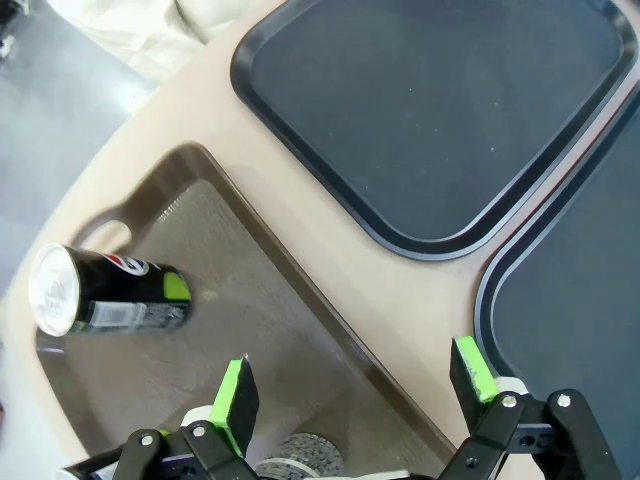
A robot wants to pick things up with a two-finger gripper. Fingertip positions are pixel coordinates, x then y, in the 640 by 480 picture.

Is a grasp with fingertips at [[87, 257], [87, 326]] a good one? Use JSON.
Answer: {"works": false, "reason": "too_narrow"}

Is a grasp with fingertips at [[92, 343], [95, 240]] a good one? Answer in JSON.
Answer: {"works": true}

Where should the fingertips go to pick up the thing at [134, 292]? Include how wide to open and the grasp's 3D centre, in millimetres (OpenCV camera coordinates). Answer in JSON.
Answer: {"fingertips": [[89, 233], [90, 350]], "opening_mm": 74, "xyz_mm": [-143, 30, 192]}

